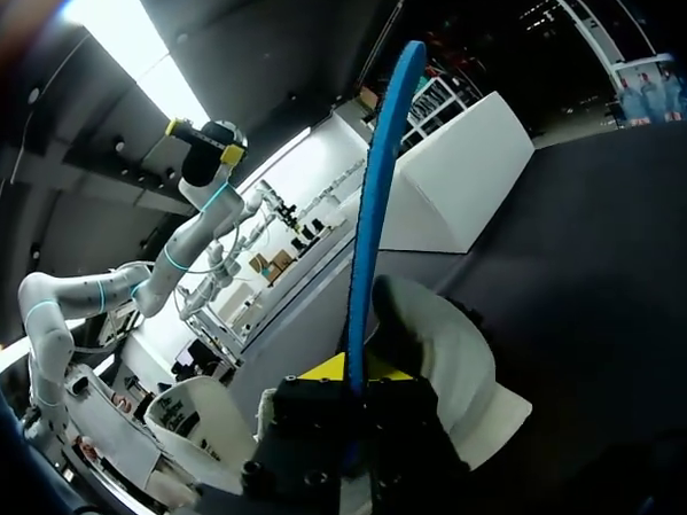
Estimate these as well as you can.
farther from viewpoint the point at <546, 164> vs the point at <521, 151>: The point at <521, 151>
camera range to the point at <273, 112>: 417 centimeters
the point at <263, 91> vs the point at <231, 357> farther: The point at <263, 91>
farther item, the point at <237, 182> vs the point at <489, 165>: The point at <237, 182>
